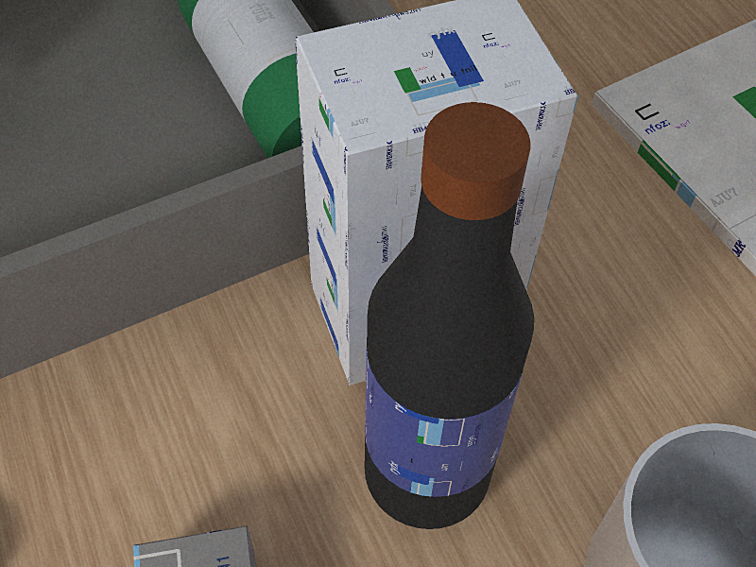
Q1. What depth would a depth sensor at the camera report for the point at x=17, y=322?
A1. Approx. 46.7 centimetres.

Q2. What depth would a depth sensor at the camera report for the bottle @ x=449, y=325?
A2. Approx. 32.4 centimetres.

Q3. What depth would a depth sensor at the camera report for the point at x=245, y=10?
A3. Approx. 55.4 centimetres.

